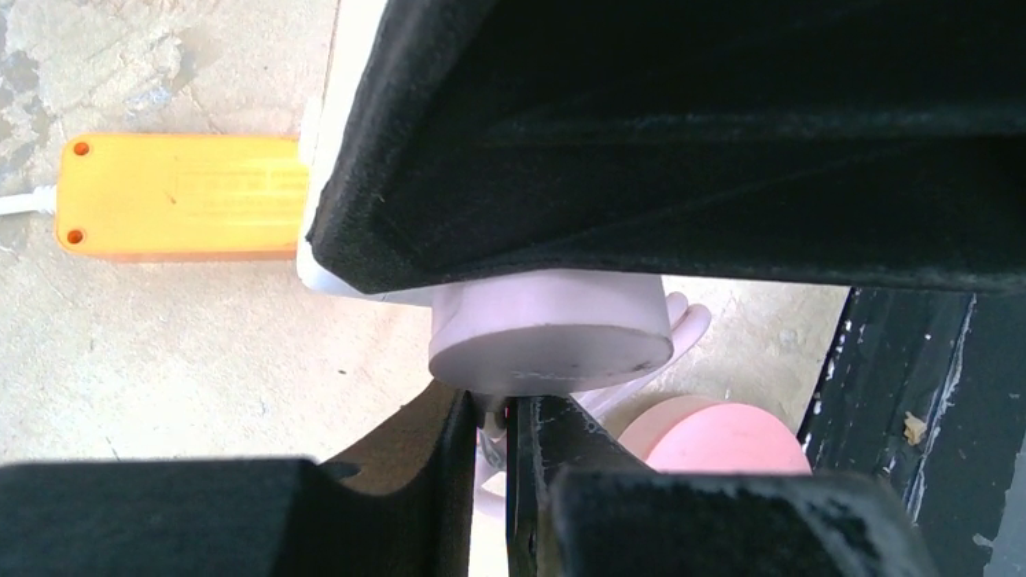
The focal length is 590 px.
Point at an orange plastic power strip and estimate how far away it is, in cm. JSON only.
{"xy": [168, 198], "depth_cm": 23.8}
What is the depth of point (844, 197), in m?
0.058
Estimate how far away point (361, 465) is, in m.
0.076
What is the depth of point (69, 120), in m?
0.266
